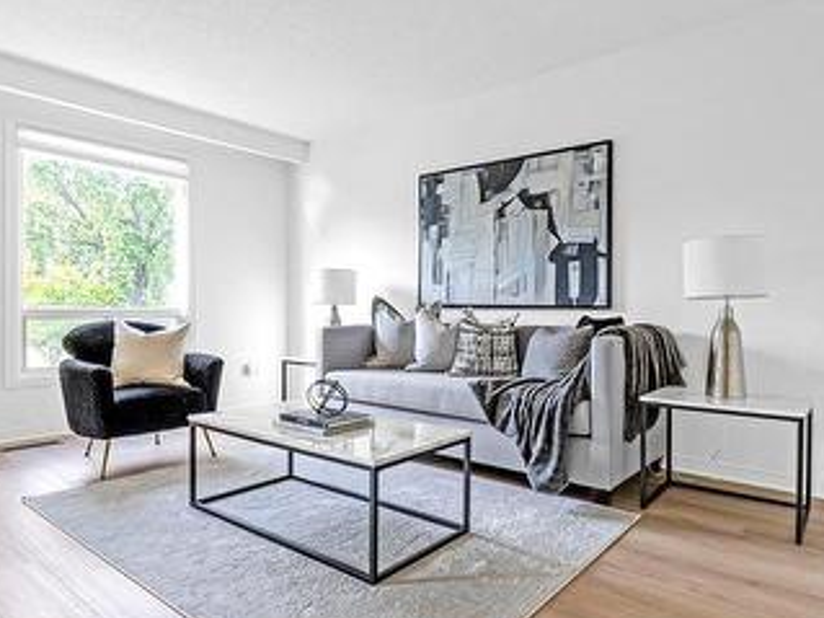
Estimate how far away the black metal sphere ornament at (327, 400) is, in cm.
247.0
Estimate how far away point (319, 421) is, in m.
2.283
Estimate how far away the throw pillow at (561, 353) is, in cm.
302.1
